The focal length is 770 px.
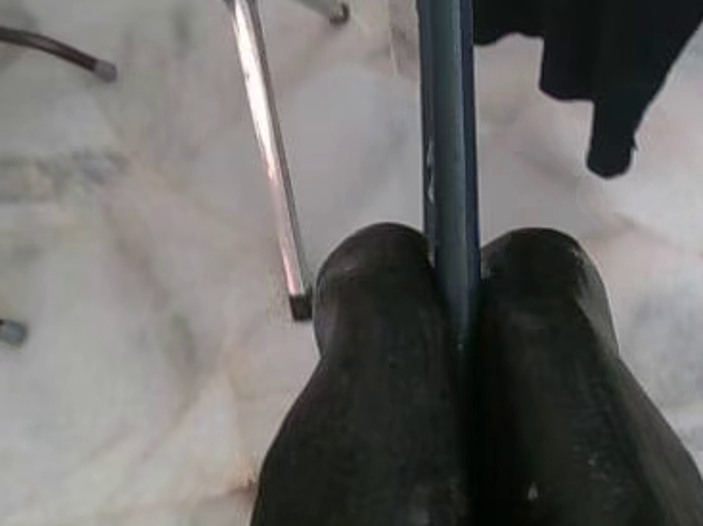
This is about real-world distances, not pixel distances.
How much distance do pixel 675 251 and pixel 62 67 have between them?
867 mm

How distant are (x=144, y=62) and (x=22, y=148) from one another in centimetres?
20.4

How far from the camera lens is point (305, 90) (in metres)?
1.001

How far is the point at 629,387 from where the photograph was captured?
0.068 m

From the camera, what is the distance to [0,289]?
971mm

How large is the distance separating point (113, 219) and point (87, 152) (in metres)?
0.120

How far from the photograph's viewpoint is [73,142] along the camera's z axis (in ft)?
3.409

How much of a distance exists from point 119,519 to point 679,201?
2.271ft

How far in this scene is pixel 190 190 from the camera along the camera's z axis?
958 millimetres

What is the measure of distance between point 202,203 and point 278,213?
0.188 meters

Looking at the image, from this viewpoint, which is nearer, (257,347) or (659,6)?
(659,6)

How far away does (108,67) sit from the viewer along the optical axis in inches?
41.87

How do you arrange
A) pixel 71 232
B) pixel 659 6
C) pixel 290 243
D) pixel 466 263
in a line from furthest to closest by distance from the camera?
pixel 71 232 → pixel 290 243 → pixel 659 6 → pixel 466 263

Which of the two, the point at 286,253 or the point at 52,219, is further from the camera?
the point at 52,219

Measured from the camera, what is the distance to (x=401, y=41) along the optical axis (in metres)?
1.010

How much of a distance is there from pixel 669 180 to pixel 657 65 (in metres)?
0.352

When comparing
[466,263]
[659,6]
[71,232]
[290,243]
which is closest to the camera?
[466,263]

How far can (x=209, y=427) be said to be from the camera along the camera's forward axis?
838 mm

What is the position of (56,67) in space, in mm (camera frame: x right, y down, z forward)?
(-425, -282, 1113)

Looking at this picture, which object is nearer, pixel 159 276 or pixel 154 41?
pixel 159 276

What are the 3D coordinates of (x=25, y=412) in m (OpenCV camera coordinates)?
(-0.371, 0.171, 0.893)

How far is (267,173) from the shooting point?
768 millimetres

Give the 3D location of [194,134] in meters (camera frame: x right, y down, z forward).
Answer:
(-0.202, -0.166, 0.993)
